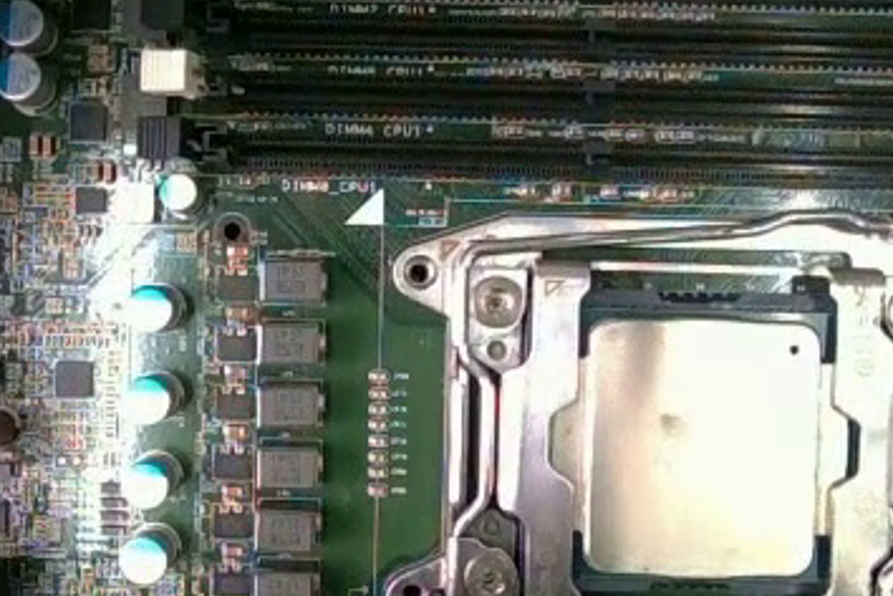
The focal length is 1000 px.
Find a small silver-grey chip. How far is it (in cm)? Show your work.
Pixel: (286, 279)
Endpoints: (261, 281), (326, 281)
Apparent size = 326 - 261 = 65 px
Actual size ≈ 1.1 cm
Depth = focal length × actual size / apparent size = 1000 × 1.1 / 65 = 16.9 cm
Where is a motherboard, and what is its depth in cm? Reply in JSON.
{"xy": [667, 296], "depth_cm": 16.9}
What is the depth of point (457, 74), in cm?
17.0
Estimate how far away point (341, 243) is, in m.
0.172
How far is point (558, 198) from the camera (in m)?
0.171
